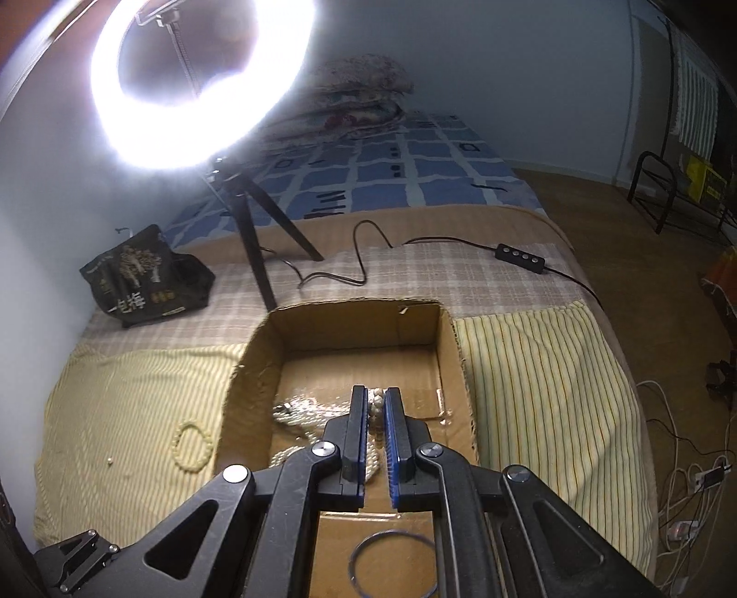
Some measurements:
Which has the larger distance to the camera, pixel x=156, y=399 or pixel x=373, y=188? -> pixel x=373, y=188
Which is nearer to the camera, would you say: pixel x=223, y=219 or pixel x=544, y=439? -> pixel x=544, y=439
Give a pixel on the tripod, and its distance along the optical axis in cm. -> x=244, y=228, 29.6 cm
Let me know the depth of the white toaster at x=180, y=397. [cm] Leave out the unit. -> no white toaster in this image
